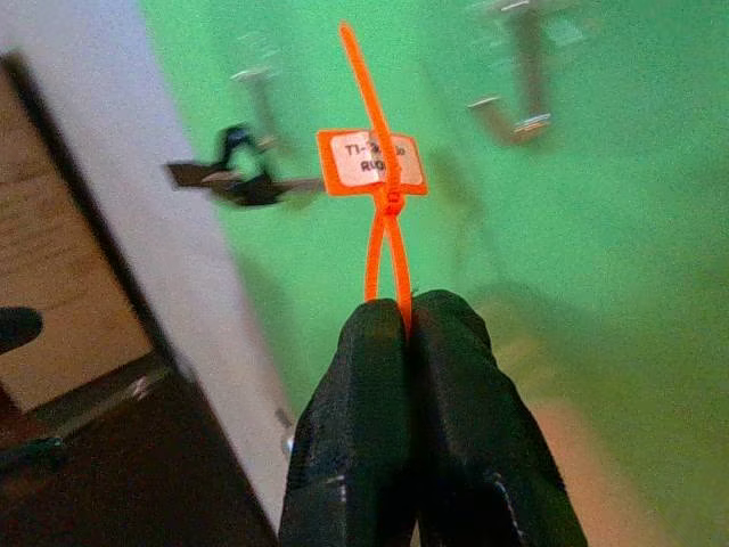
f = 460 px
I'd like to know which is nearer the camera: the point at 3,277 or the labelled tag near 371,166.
labelled tag near 371,166

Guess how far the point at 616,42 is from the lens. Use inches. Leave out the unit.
3.1

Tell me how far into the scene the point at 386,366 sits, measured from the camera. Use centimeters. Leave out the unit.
7.0

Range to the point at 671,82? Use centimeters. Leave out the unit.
7.4

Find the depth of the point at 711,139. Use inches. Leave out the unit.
2.9

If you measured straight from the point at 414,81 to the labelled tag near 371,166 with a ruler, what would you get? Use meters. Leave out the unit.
0.028

